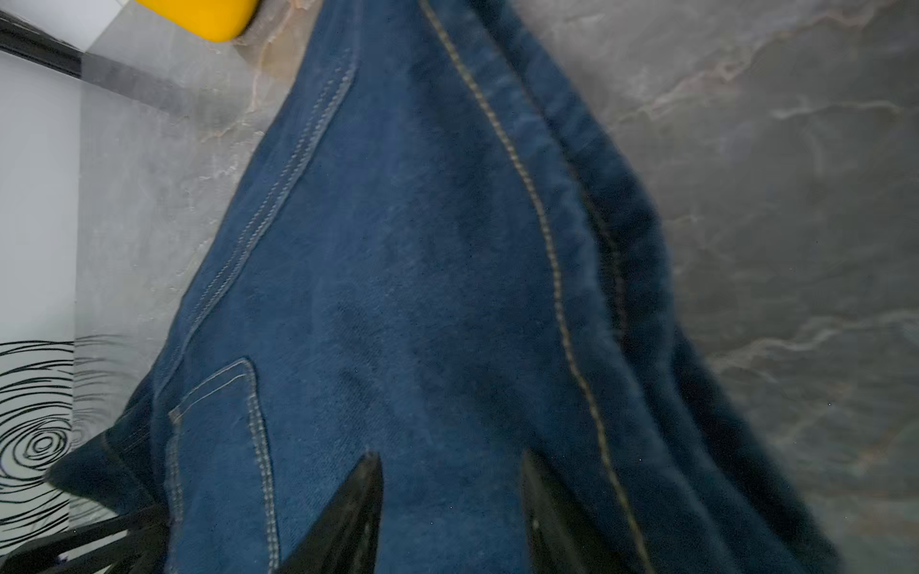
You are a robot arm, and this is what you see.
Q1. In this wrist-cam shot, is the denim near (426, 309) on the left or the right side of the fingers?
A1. Left.

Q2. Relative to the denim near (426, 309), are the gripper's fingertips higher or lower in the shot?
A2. Lower.

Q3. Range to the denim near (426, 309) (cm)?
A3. 11.7 cm.

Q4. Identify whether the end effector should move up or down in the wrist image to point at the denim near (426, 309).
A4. Up.

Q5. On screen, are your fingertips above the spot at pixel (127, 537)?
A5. Yes.

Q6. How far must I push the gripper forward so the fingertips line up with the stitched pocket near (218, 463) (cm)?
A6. 6.7 cm.

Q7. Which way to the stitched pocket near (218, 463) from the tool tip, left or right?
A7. Left.

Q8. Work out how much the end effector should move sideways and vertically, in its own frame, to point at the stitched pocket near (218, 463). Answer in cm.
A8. Left: 14.4 cm; down: 9.1 cm.

